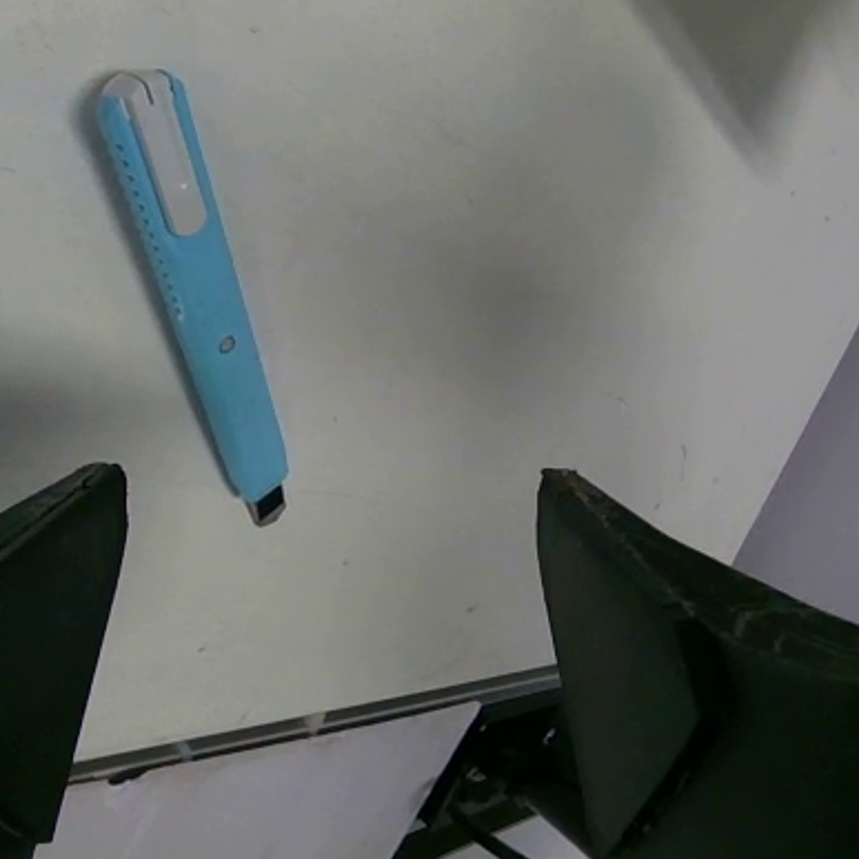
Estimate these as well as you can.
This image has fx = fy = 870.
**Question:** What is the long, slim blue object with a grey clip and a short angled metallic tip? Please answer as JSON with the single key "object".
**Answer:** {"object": "utility knife"}

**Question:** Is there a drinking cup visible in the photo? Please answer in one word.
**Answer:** No

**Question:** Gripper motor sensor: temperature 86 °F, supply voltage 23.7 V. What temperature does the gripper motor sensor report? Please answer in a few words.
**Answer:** 86 °F

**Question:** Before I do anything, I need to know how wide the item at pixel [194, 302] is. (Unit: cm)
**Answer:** 1.9 centimetres

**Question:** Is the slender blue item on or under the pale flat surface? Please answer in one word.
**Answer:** On

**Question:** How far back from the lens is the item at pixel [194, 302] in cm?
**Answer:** 19.9 centimetres

